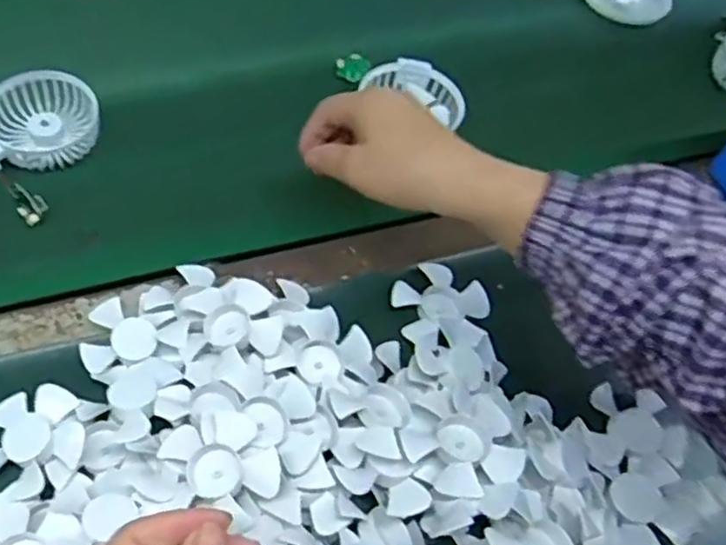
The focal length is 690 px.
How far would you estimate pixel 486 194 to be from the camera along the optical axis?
41.3 cm

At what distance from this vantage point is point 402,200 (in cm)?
43.3

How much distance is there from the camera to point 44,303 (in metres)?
0.469

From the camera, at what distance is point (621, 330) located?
1.267 feet

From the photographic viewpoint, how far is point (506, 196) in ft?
1.339

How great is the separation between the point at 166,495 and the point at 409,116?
0.264 metres

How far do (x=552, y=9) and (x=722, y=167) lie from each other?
0.925ft

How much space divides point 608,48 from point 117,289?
615 millimetres

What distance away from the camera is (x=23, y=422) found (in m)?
0.402

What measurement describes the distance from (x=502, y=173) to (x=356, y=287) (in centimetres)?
15.9

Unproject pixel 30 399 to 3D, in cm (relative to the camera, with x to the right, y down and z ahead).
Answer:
(-21.3, 8.1, 41.2)

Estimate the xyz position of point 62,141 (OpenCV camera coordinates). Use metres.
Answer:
(-0.251, -0.109, 0.543)

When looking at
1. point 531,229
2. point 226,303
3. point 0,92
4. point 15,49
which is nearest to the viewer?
point 531,229

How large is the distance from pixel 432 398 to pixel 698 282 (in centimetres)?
16.4

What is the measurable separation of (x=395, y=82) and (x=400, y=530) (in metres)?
0.401

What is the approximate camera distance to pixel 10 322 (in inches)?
17.86

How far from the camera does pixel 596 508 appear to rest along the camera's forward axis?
44.2 centimetres

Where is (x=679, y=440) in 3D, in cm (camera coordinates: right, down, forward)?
(20.6, 11.4, 50.7)

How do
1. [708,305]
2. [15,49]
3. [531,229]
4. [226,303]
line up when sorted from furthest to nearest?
[15,49] → [226,303] → [531,229] → [708,305]

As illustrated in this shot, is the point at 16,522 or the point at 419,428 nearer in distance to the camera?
the point at 16,522

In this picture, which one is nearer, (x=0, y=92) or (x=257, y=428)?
(x=257, y=428)

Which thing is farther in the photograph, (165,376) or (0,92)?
(0,92)

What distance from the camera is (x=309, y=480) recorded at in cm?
41.0
